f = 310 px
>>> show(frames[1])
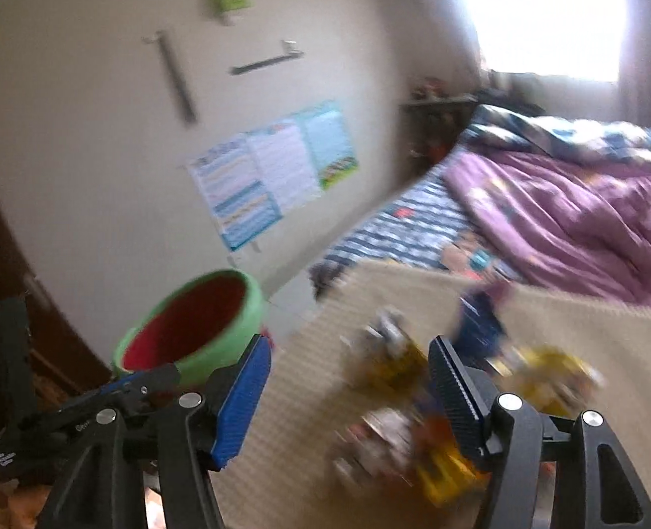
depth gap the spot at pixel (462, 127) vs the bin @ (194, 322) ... 187.2 centimetres
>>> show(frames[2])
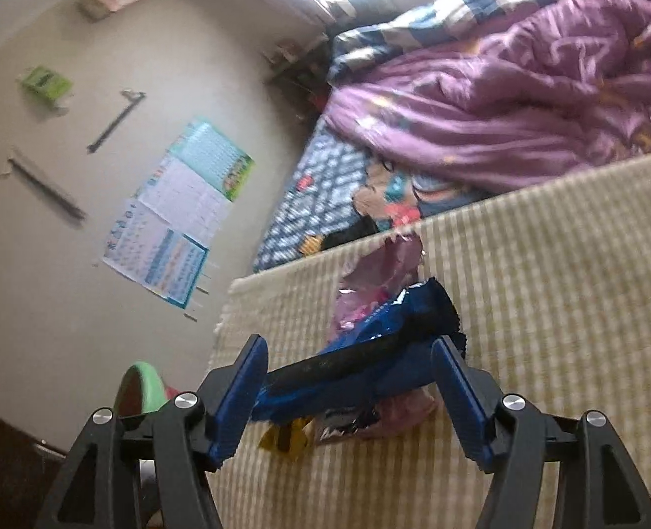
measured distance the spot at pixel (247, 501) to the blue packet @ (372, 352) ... 19.5 centimetres
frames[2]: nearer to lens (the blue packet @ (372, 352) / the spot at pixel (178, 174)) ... The blue packet @ (372, 352)
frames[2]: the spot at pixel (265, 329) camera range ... 30.1 centimetres
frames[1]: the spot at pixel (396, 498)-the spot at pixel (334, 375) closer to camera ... The spot at pixel (396, 498)
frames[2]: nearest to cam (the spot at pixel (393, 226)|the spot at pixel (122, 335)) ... The spot at pixel (393, 226)
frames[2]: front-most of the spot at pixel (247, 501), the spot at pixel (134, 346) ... The spot at pixel (247, 501)
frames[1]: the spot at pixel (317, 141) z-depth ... 193.7 centimetres
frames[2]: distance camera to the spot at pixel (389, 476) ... 15.3 centimetres
